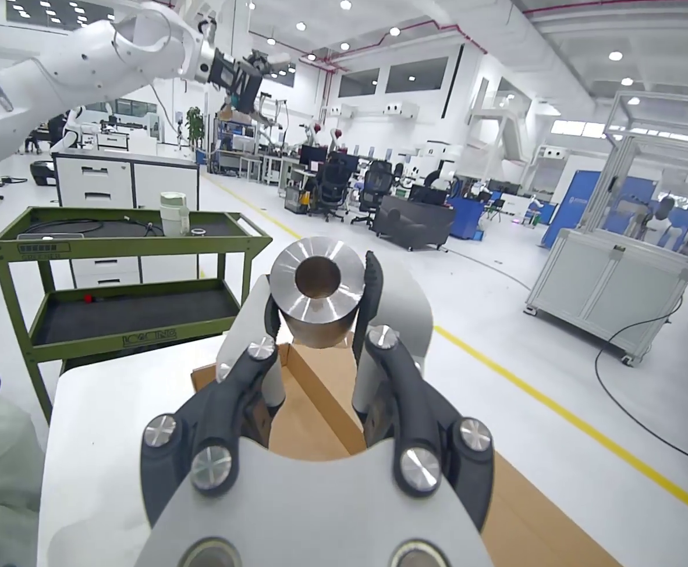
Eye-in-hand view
How much distance separates the camera from point (503, 224)? Use m.
About 6.61 metres.
What distance is point (518, 404) from the camera at? Use m.
About 1.52 metres.
At what distance from the camera does point (477, 117) appear? Use m.
About 5.98 metres.
Identify whichever of point (378, 4) and point (240, 159) lies farther from the camera.
Point (240, 159).
depth from camera for point (461, 40)
Use m.
About 5.39 metres.
Judging from the image, how far is point (518, 404) from point (378, 4)? Use m.
About 6.55 metres.
